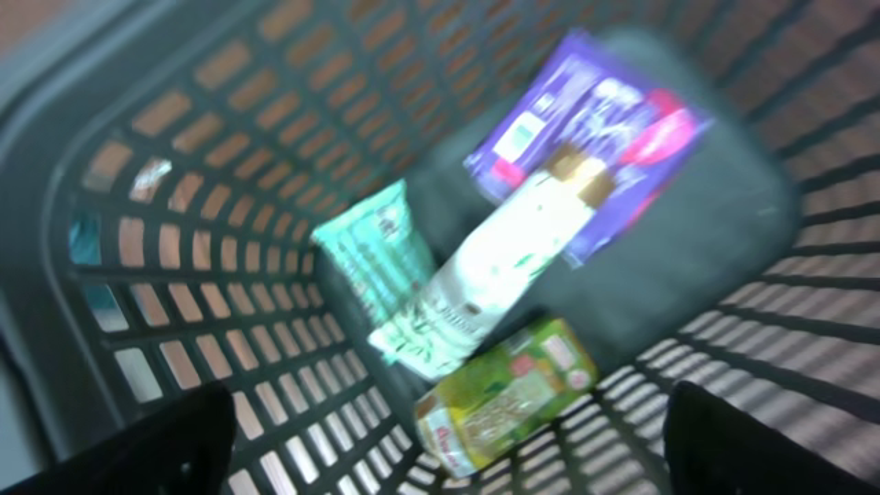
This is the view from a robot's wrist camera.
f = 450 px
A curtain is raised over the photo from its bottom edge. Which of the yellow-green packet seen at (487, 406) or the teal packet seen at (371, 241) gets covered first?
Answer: the yellow-green packet
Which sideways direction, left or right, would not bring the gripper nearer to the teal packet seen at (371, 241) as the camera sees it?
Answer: right
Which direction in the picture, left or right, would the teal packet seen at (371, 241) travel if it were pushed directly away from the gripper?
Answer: left
